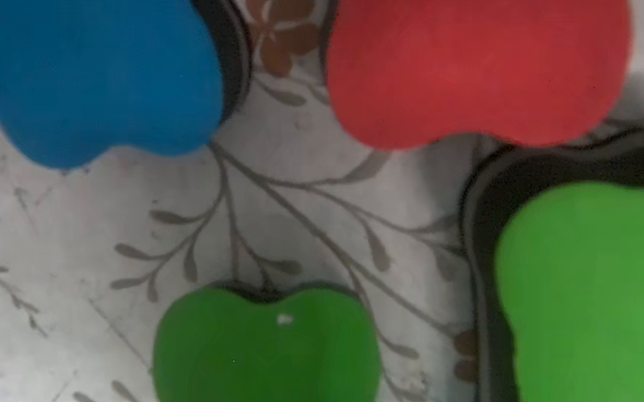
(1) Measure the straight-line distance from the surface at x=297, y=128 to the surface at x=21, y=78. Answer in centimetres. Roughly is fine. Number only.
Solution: 4
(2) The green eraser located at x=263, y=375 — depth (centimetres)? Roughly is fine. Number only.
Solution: 8
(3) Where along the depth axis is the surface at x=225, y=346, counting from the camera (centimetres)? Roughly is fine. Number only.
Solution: 8
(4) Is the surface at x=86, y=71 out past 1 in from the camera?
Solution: Yes.
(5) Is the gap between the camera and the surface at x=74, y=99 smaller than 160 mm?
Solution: Yes.
